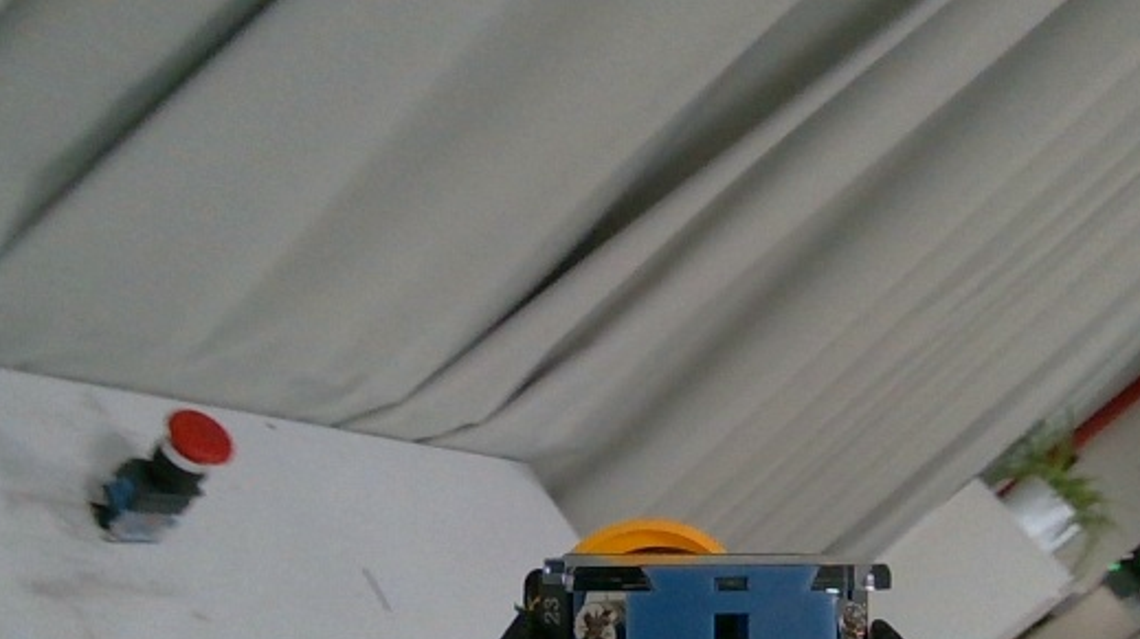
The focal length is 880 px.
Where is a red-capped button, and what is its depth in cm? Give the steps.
Position in the image: (194, 431)
Endpoints: (170, 438), (229, 438)
Apparent size = 229 - 170 = 59 px
True size ≈ 3.0 cm
Depth = focal length · true size / apparent size = 880 · 3.0 / 59 = 44.7 cm
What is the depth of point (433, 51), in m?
0.461
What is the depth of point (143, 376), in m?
0.556
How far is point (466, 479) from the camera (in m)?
0.849
